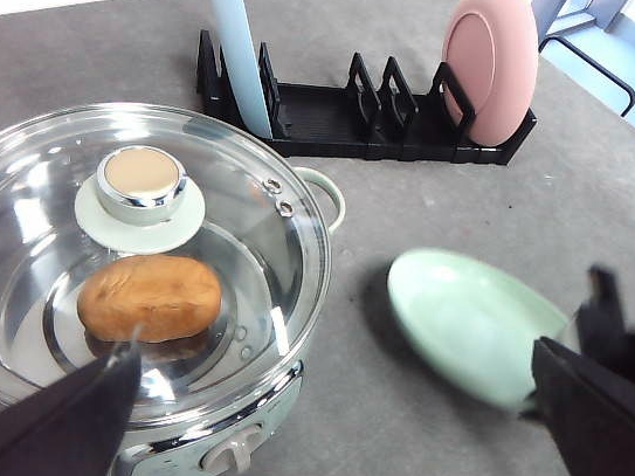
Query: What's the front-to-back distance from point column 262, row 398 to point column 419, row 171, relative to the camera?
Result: With point column 262, row 398 set to zero depth, point column 419, row 171 sits at 14.0 in.
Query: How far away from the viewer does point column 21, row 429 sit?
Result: Point column 21, row 429 appears at a camera distance of 3.2 in.
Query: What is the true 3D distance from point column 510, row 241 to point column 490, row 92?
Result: The segment joining point column 510, row 241 and point column 490, row 92 has a length of 7.0 in.
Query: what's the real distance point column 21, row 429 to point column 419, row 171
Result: Point column 419, row 171 lies at a distance from point column 21, row 429 of about 24.5 in.
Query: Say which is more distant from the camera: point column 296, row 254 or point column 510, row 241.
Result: As for point column 296, row 254 and point column 510, row 241, the farther away is point column 510, row 241.
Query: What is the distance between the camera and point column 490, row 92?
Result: The camera is separated from point column 490, row 92 by 23.8 in.
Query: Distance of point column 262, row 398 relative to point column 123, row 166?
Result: As the crow flies, point column 123, row 166 to point column 262, row 398 is 6.1 in.
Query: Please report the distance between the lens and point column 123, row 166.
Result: Point column 123, row 166 lies at roughly 11.9 in from the camera.
